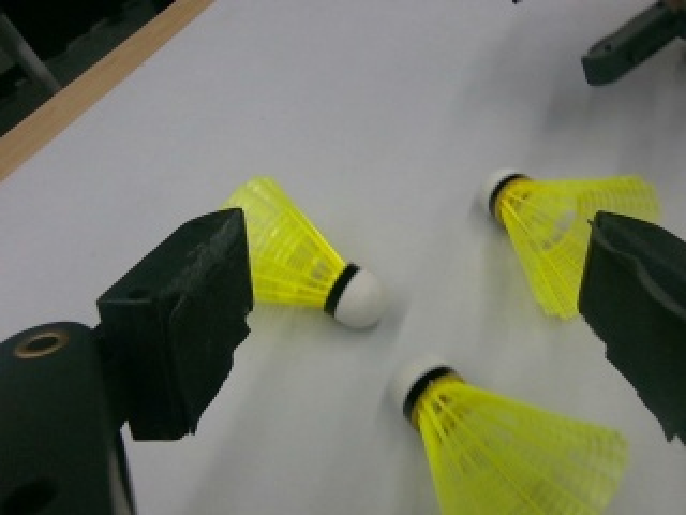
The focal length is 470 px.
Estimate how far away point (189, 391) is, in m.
0.08
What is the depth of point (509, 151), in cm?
28.4
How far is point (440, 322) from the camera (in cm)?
21.8
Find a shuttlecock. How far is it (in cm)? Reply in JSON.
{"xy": [301, 273], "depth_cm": 20.8}
